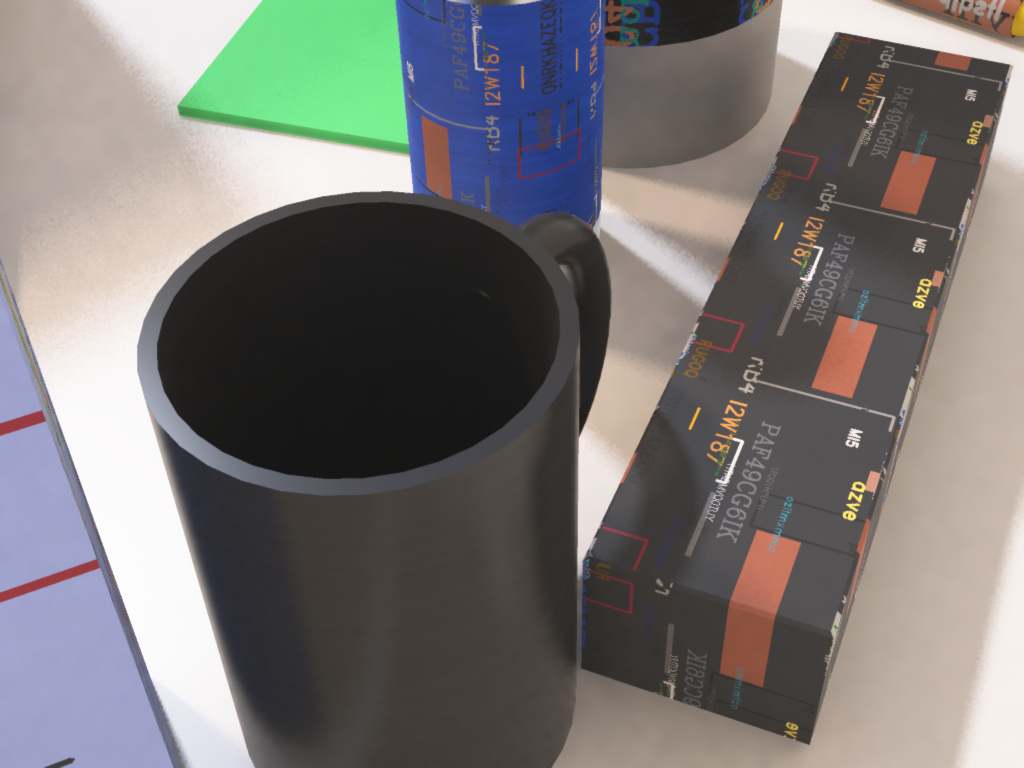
Input: Which sits in front relative to the camera, the mug located at (372, 385) or the tile located at (310, 74)?
Output: It's the mug.
Input: Depth order question: does the surface at (538, 92) come after the surface at (179, 378) going away from the camera? True or false?
Output: True
Input: Let me know the depth of the surface at (441, 478).
Output: 20.2 centimeters from the camera.
Input: What depth would a depth sensor at the camera report for the box located at (795, 395)?
Output: The box located at (795, 395) sits about 29.9 centimeters away.
